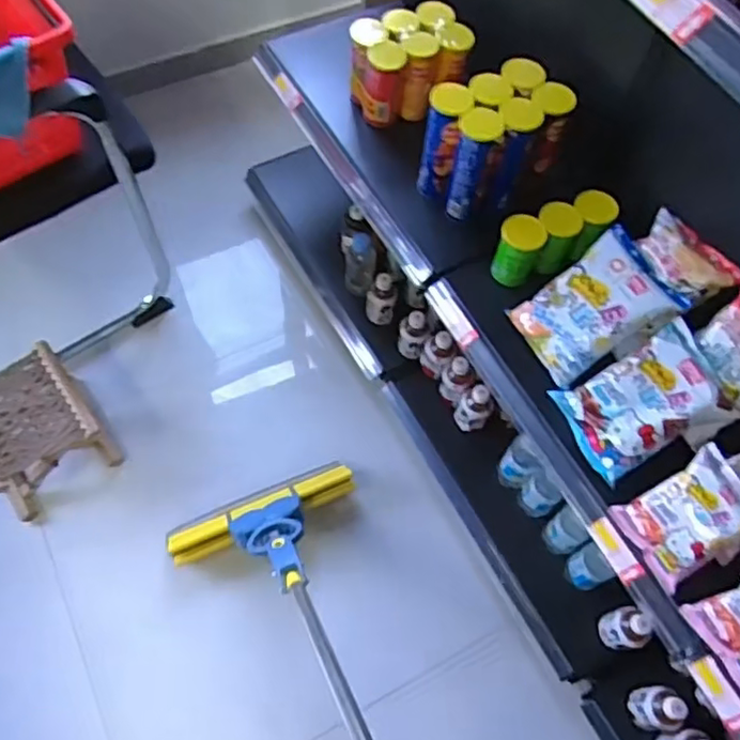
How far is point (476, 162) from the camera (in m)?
1.10
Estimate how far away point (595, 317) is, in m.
1.05
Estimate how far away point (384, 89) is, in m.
1.24
